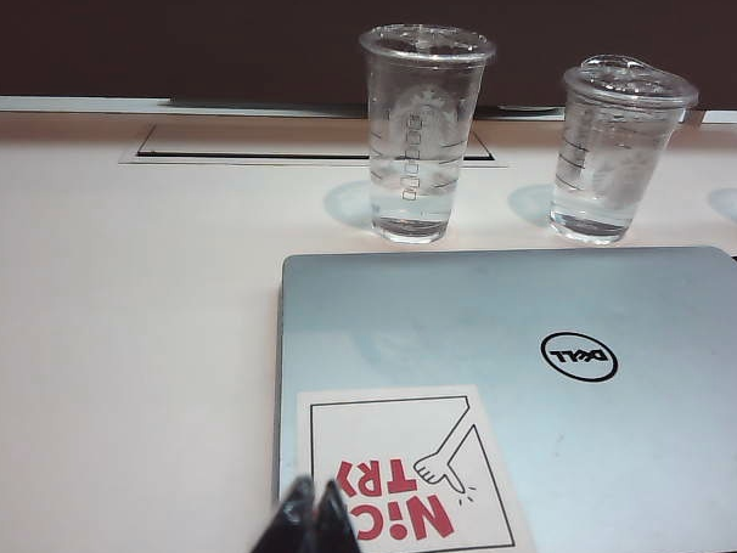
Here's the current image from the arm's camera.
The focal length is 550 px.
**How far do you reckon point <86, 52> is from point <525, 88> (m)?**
0.520

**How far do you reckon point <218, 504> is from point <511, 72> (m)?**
0.619

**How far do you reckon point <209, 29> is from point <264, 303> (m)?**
0.398

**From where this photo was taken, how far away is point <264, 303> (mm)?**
370

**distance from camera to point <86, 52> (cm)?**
62.1

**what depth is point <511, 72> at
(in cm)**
68.9

